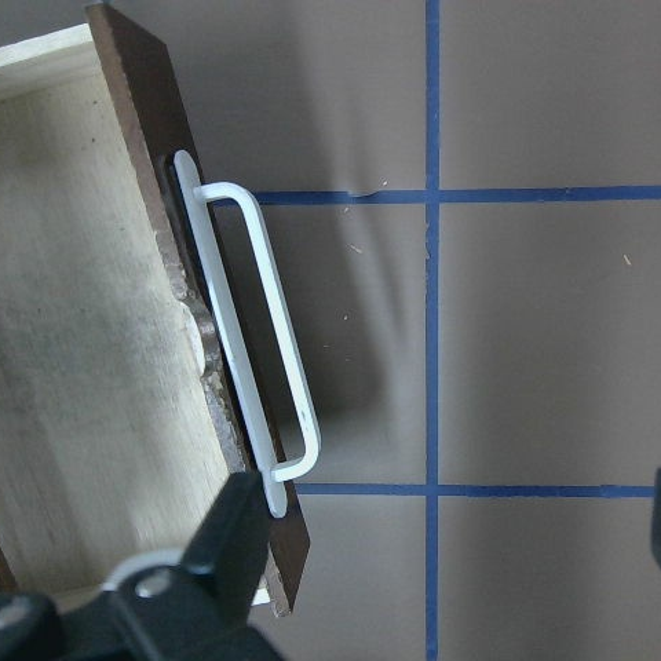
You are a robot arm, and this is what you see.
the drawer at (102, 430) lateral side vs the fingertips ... Left
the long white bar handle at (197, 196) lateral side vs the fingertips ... Left
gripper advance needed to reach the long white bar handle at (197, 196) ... 19 centimeters
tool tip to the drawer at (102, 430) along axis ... 23 centimeters
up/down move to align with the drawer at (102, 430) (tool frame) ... 7 centimeters down
